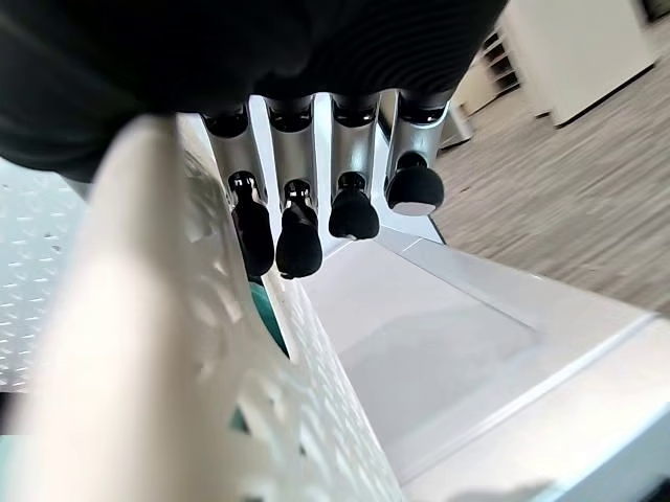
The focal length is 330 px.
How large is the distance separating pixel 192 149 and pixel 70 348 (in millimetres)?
67

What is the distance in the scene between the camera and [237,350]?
0.07m

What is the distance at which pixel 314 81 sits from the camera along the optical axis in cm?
7.2

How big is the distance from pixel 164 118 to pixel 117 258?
0.090 ft

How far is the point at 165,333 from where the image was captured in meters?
0.06

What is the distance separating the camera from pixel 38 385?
0.202 feet

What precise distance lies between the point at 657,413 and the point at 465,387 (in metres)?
0.08

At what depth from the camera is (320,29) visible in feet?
0.20

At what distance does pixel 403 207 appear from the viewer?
4.76 inches

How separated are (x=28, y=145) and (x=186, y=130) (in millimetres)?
60

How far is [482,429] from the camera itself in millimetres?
168

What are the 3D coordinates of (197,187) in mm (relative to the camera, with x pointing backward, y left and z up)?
(-82, 30, 20)

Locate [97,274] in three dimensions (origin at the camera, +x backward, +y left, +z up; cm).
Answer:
(-6.2, 4.1, -0.2)

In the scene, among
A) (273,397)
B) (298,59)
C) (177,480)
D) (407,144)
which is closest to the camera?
(177,480)

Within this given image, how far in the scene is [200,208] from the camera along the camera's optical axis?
0.08m

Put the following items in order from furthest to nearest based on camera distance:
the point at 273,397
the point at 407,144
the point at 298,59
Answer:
the point at 407,144 > the point at 273,397 > the point at 298,59

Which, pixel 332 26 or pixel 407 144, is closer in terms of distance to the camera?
pixel 332 26

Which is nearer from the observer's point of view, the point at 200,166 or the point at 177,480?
the point at 177,480

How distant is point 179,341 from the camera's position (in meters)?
0.06

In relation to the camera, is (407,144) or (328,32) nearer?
(328,32)

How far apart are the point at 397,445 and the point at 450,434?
0.03m

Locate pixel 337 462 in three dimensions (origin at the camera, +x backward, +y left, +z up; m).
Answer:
(-0.103, -0.006, -0.061)

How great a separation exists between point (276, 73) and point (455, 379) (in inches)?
7.93
